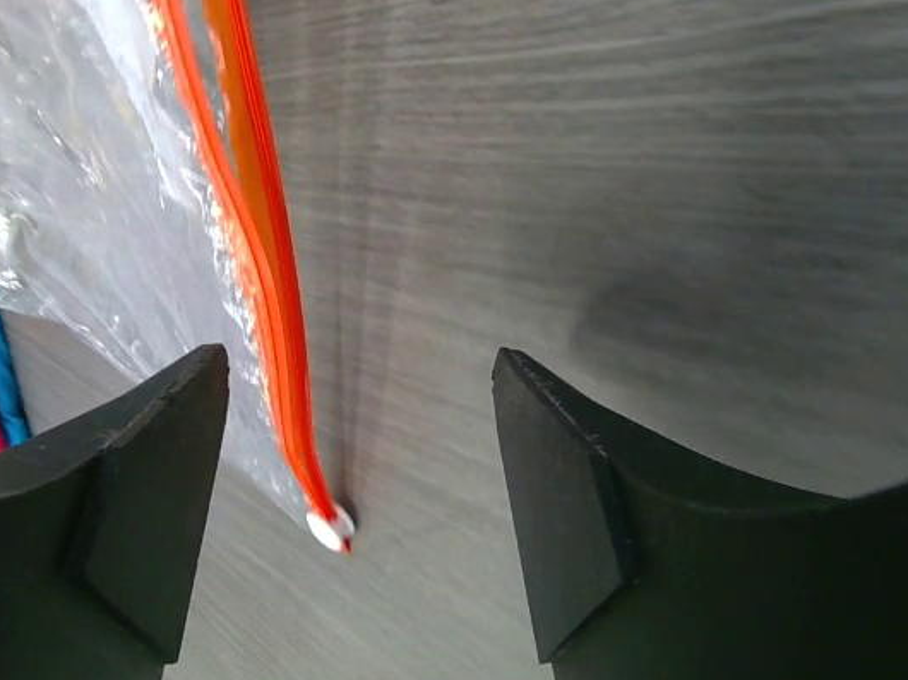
1. please estimate depth for the zipper seen at (x=254, y=202)
I need it in cm.
approx. 16.5 centimetres
2. Is the gripper pointing at the zipper seen at (x=254, y=202) tightly enough, meaning within 5 centimetres?
yep
